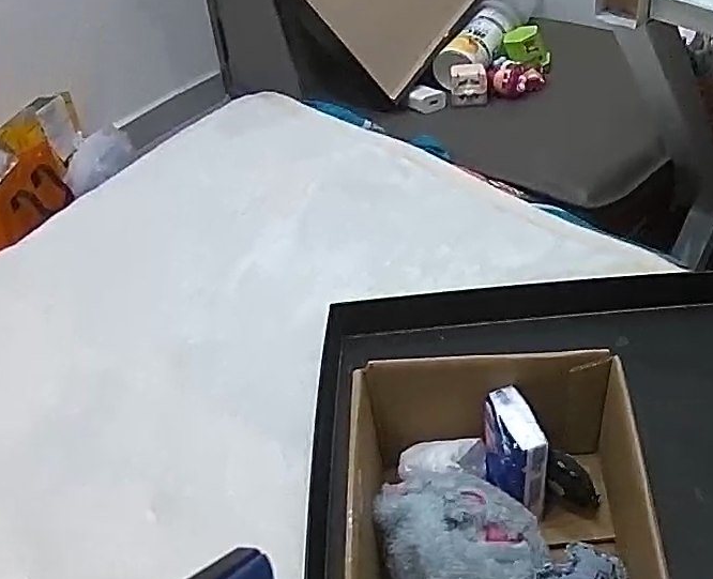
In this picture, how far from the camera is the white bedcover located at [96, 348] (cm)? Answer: 69.1 cm.
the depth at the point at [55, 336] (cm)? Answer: 71.4 cm.
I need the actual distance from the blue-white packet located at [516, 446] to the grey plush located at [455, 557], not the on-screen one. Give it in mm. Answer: 74 mm.
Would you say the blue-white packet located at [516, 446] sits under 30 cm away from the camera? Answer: No.
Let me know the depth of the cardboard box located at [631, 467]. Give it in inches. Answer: 16.1 in.
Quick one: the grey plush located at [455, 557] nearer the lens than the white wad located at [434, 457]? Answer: Yes.
